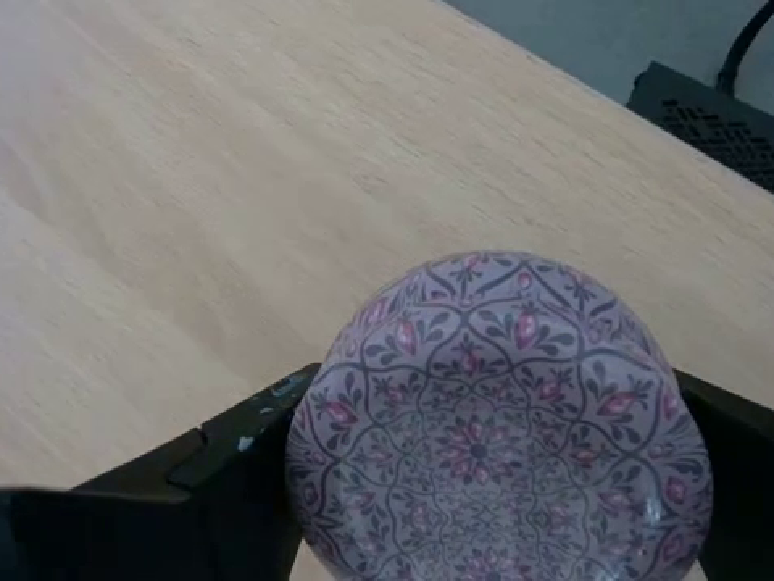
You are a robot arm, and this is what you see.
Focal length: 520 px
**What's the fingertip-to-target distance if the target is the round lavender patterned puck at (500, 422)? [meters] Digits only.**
0.037

